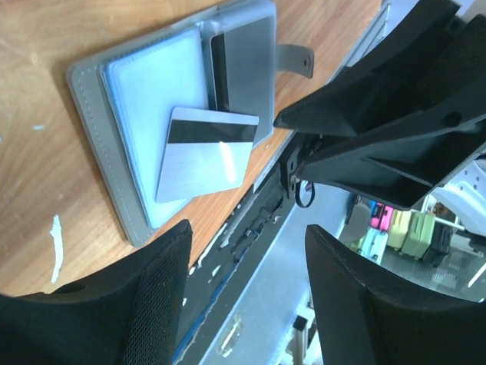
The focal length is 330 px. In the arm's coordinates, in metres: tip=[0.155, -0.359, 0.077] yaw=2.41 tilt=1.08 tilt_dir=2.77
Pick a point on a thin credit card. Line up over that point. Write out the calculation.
Thin credit card: pixel (210, 137)
Going straight down, the gripper lands at: (153, 187)
Offset right in the image ≈ 0.046 m
Offset up in the image ≈ 0.012 m
Image right, in the arm's axes = (cos(yaw), sin(yaw)) = (cos(2.41), sin(2.41)) = (-0.744, 0.668)
Image up, in the arm's axes = (-sin(yaw), cos(yaw)) = (-0.668, -0.744)
Move = offset right × image right + offset up × image up = 0.046 × (-0.744, 0.668) + 0.012 × (-0.668, -0.744) = (-0.042, 0.022) m
New position = tip + move = (0.155, -0.359) + (-0.042, 0.022) = (0.113, -0.337) m
Length of the move = √((-0.042)² + 0.022²) = 0.047 m
Lined up to begin with (within 0.02 m)? 0.047 ≥ 0.02, so no
